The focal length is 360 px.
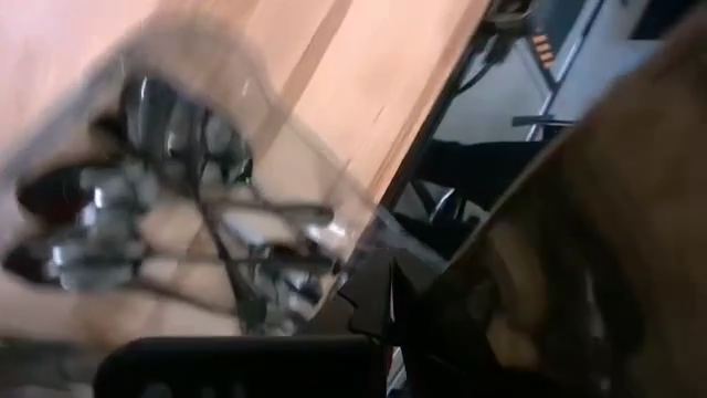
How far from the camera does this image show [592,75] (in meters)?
2.198

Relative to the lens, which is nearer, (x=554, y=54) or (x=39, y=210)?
(x=39, y=210)

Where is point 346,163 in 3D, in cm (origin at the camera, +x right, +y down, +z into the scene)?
(-1.0, -3.6, 32.6)

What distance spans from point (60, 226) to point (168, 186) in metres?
0.062

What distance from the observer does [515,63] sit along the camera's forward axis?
5.574ft

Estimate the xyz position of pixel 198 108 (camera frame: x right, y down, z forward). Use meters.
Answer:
(-0.106, -0.063, 0.239)

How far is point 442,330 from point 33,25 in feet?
0.806

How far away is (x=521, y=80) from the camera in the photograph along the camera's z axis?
1.775 meters

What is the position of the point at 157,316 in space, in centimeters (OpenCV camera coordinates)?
(-14.5, 8.3, 25.8)

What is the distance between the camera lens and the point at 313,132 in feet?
0.973

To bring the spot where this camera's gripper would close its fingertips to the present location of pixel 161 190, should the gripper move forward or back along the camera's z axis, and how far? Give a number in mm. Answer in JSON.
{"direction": "forward", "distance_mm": 123}

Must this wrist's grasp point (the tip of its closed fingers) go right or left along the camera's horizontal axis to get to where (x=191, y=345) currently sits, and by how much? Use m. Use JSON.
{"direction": "left", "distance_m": 0.026}

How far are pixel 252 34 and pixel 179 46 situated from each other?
0.162ft

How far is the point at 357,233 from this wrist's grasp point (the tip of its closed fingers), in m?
0.249

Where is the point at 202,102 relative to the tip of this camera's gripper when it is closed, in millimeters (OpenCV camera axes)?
(-114, -87, 131)

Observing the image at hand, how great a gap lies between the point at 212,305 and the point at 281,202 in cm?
9.6

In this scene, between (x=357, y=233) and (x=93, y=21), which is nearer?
(x=93, y=21)

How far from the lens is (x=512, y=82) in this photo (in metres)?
1.731

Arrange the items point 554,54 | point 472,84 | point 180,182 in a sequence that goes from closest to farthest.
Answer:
point 180,182
point 472,84
point 554,54

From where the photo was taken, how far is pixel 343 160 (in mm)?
323

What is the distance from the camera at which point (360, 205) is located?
13.76 inches

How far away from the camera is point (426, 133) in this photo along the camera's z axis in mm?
373

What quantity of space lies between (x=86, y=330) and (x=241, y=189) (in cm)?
13.6

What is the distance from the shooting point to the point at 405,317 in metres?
0.085

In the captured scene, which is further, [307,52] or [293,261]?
[293,261]

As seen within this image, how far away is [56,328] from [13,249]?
5.8 centimetres

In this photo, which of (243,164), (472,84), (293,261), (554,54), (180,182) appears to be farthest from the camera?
(554,54)
